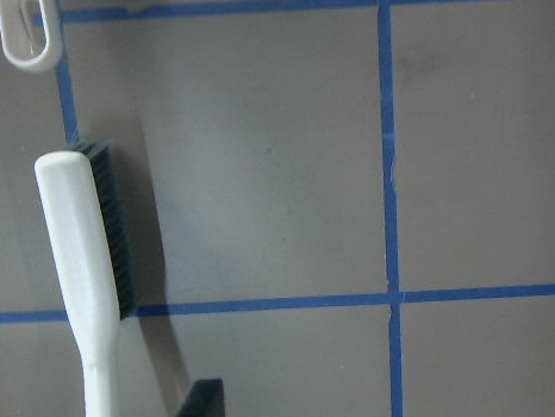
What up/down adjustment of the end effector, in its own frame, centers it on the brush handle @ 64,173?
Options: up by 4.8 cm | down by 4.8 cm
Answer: up by 4.8 cm
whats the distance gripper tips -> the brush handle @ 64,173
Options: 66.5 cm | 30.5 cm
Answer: 30.5 cm
